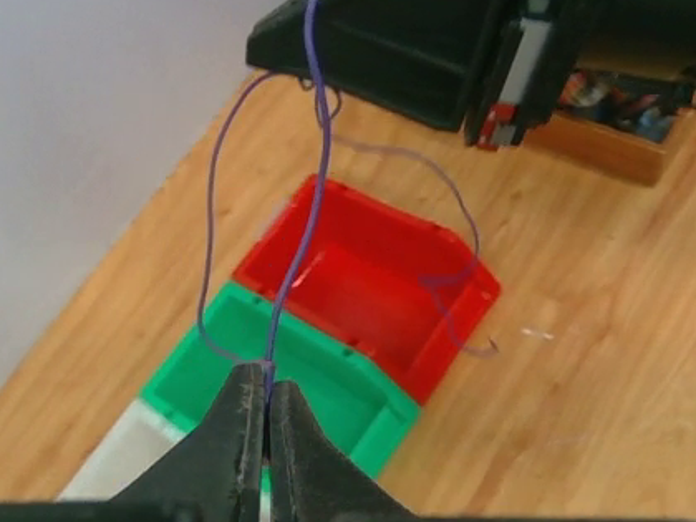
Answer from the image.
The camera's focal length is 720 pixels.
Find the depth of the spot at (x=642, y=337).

580 millimeters

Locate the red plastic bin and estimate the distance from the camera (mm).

(x=368, y=285), 644 millimeters

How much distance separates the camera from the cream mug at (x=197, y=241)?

no cream mug in view

